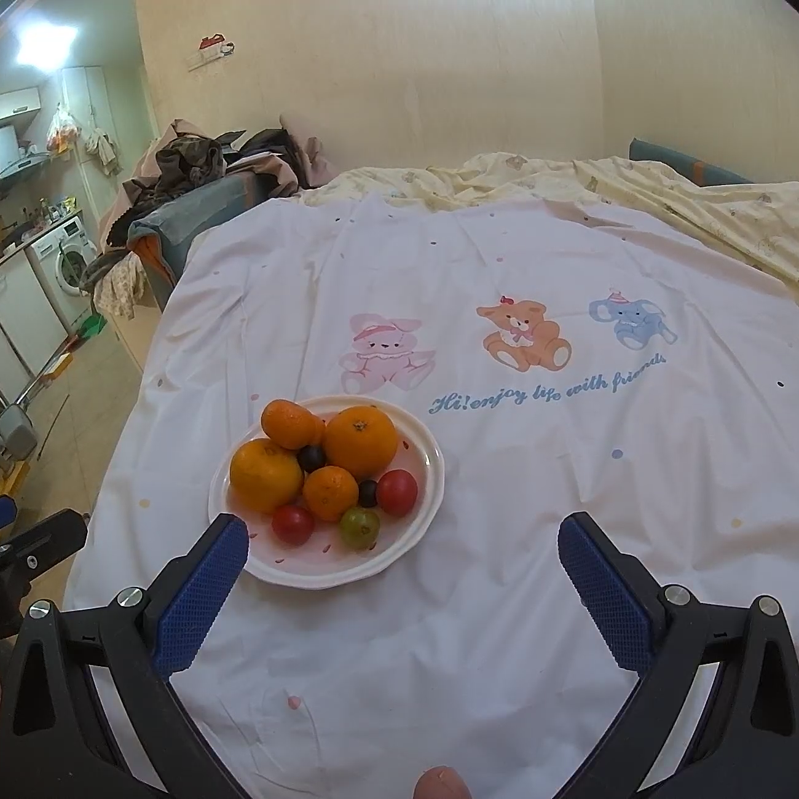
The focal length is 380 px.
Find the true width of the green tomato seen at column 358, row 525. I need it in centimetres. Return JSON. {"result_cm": 3.0}
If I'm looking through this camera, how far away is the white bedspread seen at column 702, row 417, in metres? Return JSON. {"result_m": 0.287}
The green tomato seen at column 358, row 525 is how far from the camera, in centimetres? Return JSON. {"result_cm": 26.2}
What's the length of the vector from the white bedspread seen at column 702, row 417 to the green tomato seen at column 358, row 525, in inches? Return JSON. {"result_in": 13.2}
